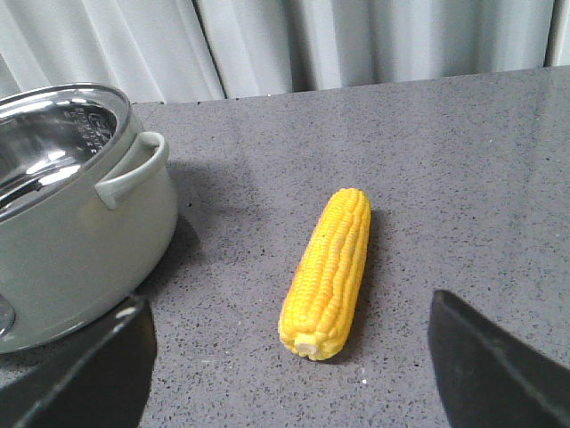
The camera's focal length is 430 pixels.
(1) Is the width of the corn above 2.7 cm?
Solution: Yep.
